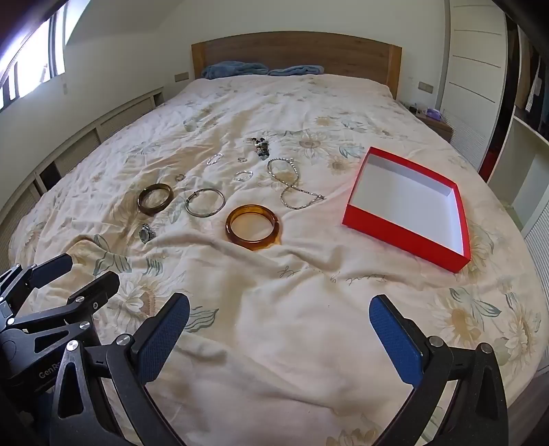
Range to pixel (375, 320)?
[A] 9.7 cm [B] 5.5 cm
A
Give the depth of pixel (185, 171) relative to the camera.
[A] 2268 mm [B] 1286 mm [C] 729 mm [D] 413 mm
D
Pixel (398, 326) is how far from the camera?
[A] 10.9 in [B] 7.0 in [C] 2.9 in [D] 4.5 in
C
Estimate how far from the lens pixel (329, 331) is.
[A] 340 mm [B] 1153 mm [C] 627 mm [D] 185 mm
D
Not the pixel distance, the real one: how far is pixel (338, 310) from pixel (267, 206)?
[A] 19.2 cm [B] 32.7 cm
A
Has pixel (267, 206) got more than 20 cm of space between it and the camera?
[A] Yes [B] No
A
